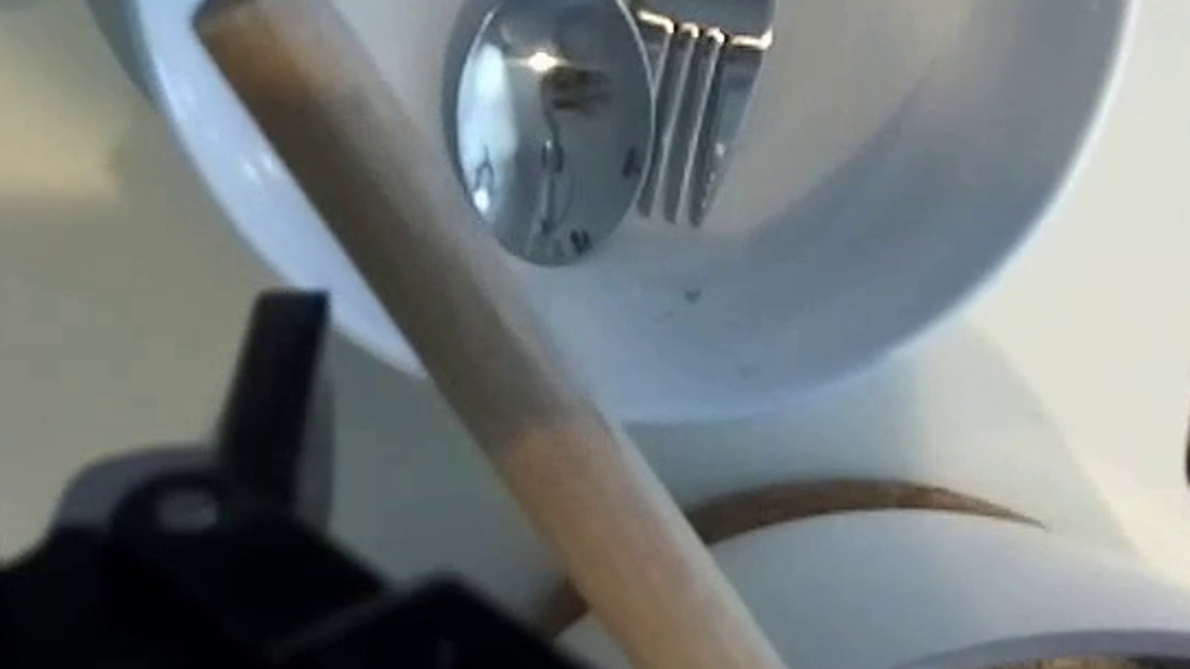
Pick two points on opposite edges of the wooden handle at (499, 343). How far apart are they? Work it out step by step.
Physical span: about 1.2 cm
Opposite edges: (436, 387), (533, 320)
Span in pixels = sqrt((533 - 436)^2 + (387 - 320)^2) = 118 px
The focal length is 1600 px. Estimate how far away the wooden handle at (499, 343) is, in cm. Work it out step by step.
Depth = focal length * physical span / span in pixels = 1600 * 1.2 / 118 = 16.3 cm
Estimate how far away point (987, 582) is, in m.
0.244
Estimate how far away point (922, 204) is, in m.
0.305
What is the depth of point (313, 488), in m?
0.136
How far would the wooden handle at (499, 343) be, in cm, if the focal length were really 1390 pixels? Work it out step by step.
Depth = focal length * physical span / span in pixels = 1390 * 1.2 / 118 = 14.1 cm
